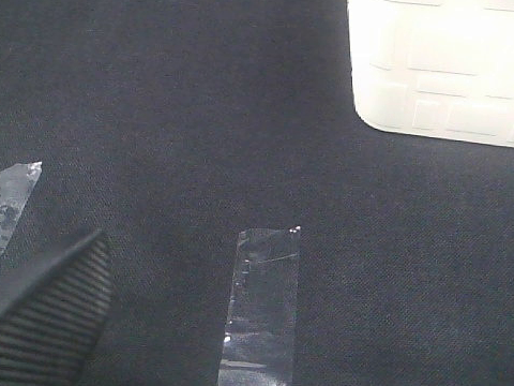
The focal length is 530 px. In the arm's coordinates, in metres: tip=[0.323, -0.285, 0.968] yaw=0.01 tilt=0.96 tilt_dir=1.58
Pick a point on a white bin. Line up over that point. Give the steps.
White bin: pixel (489, 52)
Where the gripper would land: below the image
Gap right in the image: about 0.112 m
Gap up in the image: about 0.184 m
Image right, in the arm's axes = (cos(yaw), sin(yaw)) = (cos(0.01), sin(0.01)) = (1.000, 0.010)
Image up, in the arm's axes = (-sin(yaw), cos(yaw)) = (-0.010, 1.000)
Move = gap right * image right + gap up * image up = 0.112 * (1.000, 0.010) + 0.184 * (-0.010, 1.000) = (0.110, 0.185) m
Target = tip + move = (0.323, -0.285) + (0.110, 0.185) = (0.433, -0.100) m
Length of the move = sqrt(0.110^2 + 0.185^2) = 0.215 m
Lined up before moving (within 0.02 m)? 0.215 >= 0.02, so no
